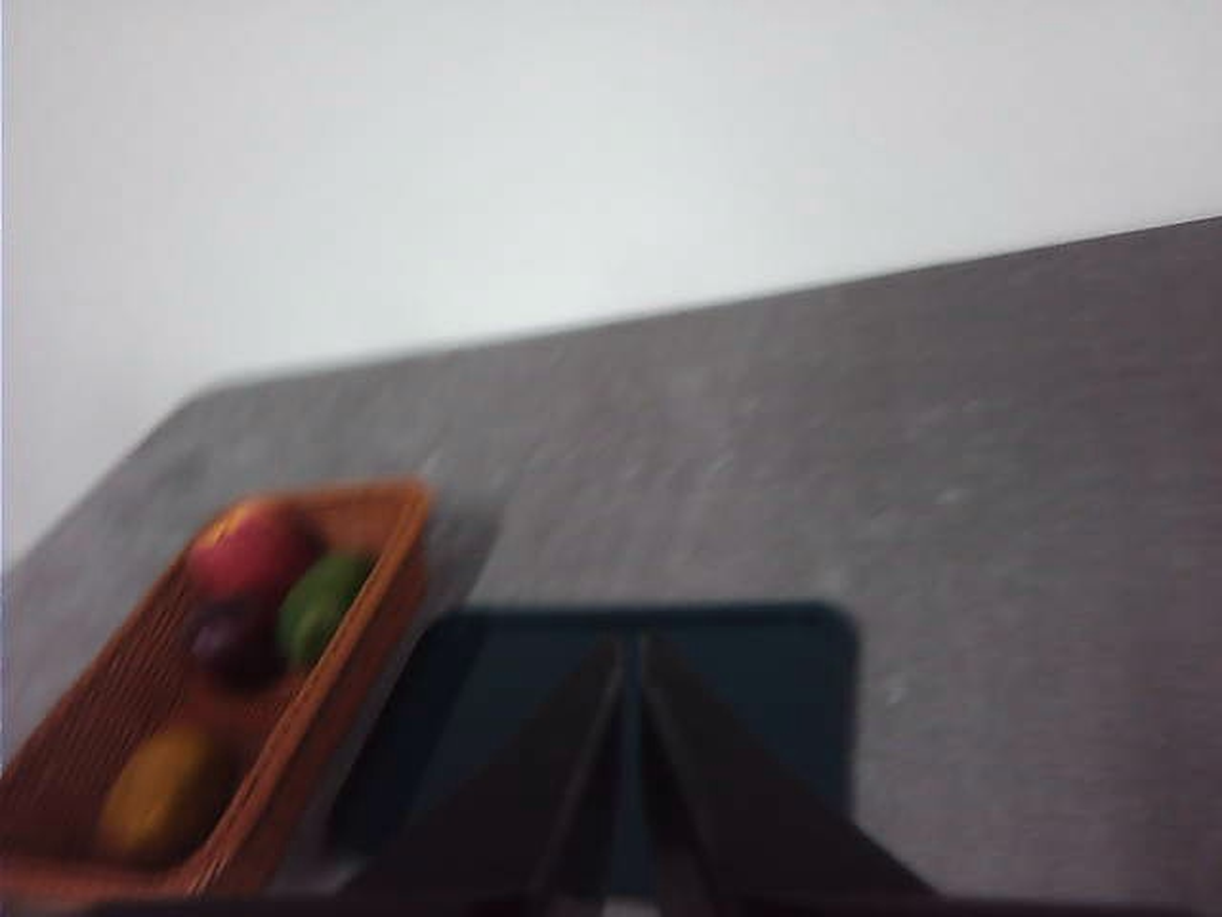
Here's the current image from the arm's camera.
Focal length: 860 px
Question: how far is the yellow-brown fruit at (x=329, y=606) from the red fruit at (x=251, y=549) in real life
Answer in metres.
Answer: 0.091 m

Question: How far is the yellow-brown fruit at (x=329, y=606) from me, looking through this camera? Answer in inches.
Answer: 20.4 in

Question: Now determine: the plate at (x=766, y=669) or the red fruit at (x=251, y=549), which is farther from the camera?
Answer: the red fruit

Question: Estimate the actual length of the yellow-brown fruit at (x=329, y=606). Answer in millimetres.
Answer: 69 mm

